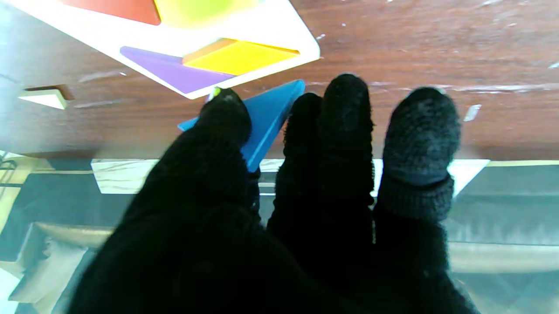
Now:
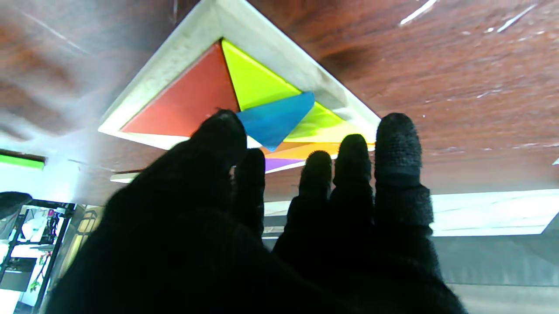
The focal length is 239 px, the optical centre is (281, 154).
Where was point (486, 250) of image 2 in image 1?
hidden
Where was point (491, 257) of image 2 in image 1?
hidden
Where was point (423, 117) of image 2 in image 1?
[343, 26]
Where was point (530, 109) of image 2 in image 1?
[437, 30]
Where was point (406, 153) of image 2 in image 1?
moved
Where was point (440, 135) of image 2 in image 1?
[363, 60]
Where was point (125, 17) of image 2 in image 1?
out of view
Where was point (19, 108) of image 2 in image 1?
out of view
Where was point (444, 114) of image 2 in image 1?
[362, 25]
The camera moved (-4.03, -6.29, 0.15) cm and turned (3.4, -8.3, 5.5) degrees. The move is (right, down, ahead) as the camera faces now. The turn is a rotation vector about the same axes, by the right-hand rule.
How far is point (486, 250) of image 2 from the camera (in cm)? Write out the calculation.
Same point in image 1: hidden, so can't triangulate
Depth ~ 41.9 cm
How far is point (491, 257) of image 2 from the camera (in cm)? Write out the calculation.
Same point in image 1: hidden, so can't triangulate
Depth ~ 41.3 cm
